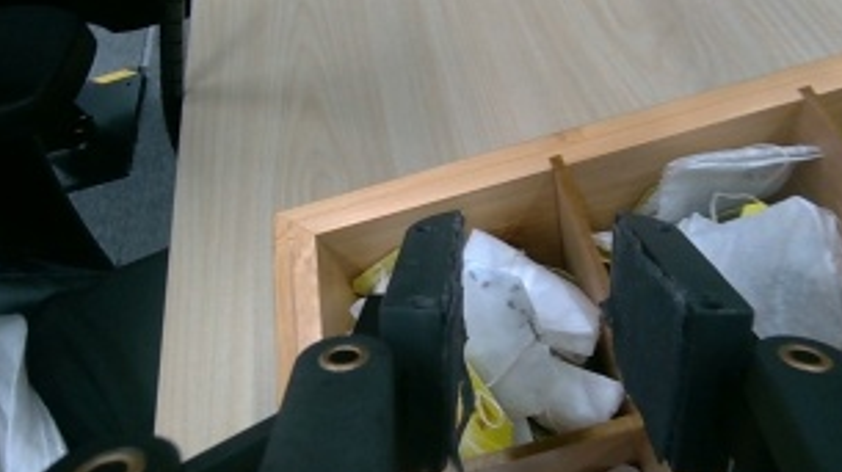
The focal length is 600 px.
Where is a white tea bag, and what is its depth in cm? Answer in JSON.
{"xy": [746, 172], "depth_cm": 15.5}
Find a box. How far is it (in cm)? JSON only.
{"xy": [539, 191], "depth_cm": 16.6}
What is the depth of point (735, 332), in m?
0.071
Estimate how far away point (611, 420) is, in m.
0.129
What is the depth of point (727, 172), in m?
0.155
